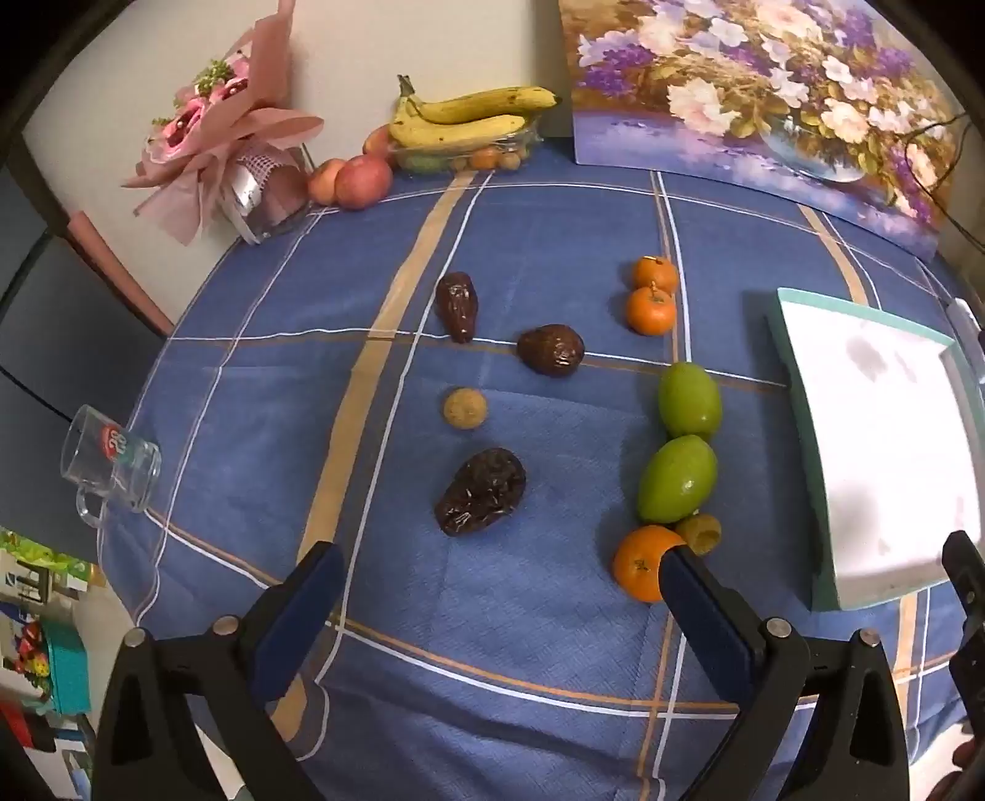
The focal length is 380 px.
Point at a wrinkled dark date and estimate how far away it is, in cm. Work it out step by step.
Position in the image: (487, 488)
Edges: (435, 516), (522, 467)
Size in pixels = √((522 − 435)² + (516 − 467)²) = 100 px
True size ≈ 5.5 cm
Distance from the camera = focal length × true size ÷ size in pixels = 380 × 5.5 ÷ 100 = 20.9 cm
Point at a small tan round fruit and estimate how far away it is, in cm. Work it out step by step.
Position in the image: (466, 410)
Edges: (442, 408), (487, 408)
Size in pixels = 487 − 442 = 45 px
True size ≈ 2.7 cm
Distance from the camera = focal length × true size ÷ size in pixels = 380 × 2.7 ÷ 45 = 22.8 cm
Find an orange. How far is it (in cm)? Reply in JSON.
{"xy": [641, 552], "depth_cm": 16.6}
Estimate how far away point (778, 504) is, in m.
0.18
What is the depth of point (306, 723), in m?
0.17
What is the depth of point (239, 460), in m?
0.26
